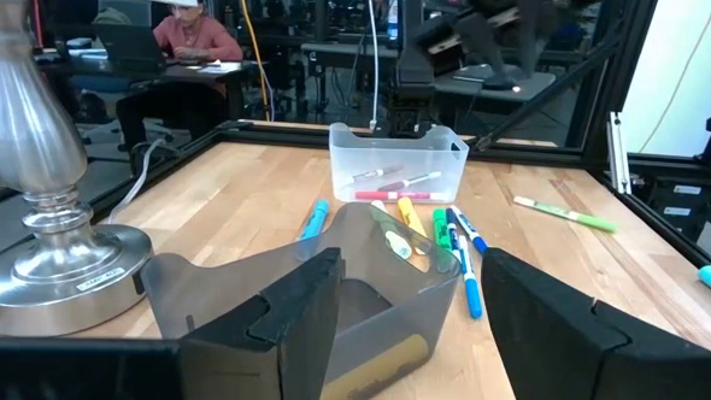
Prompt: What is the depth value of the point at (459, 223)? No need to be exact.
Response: 50cm

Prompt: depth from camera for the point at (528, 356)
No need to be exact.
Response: 8cm

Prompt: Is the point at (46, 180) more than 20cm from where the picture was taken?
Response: yes

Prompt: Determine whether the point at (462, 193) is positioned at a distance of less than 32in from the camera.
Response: yes

